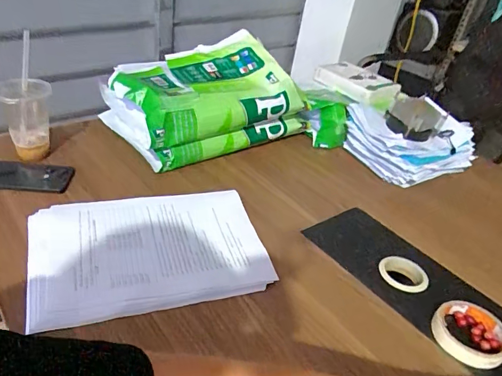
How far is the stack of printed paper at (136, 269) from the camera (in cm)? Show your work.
Endpoints: (26, 290), (267, 250)
Real span ≈ 34.5 cm
Span in pixels = √((267 - 26)² + (290 - 250)²) = 244 px
Focal length ≈ 410 px
Depth = focal length × real span / span in pixels = 410 × 34.5 / 244 = 58.0 cm
